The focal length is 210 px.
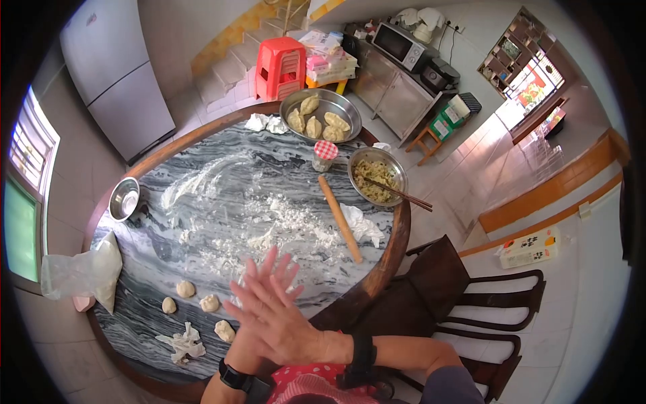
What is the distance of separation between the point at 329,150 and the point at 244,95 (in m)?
1.69

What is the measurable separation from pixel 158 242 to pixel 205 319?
0.881ft

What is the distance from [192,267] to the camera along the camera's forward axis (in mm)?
474

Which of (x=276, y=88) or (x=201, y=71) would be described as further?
(x=201, y=71)

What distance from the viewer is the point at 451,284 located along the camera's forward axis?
39.70 inches

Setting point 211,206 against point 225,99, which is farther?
point 225,99

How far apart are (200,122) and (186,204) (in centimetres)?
161.2

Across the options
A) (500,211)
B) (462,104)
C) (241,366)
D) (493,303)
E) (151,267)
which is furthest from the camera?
(500,211)

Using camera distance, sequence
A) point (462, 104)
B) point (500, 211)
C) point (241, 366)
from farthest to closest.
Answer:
point (500, 211), point (462, 104), point (241, 366)

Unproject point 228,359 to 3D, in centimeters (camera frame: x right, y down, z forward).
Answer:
(-14.8, 23.5, 24.5)

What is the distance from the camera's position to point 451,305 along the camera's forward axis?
0.97 m

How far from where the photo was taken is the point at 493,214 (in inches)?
59.85

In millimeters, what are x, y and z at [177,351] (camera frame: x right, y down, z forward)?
(-377, 364, 351)

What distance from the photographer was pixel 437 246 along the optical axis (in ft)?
3.54

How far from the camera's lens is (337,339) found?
0.898ft

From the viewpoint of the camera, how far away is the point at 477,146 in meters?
2.56

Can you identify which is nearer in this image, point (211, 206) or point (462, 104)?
point (211, 206)

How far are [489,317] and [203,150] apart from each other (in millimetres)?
1377

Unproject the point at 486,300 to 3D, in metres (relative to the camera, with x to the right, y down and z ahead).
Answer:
(0.865, 0.460, 0.757)

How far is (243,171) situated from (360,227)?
39.7cm

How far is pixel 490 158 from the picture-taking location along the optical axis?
2675 millimetres

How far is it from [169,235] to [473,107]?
1988mm

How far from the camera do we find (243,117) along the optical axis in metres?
0.69
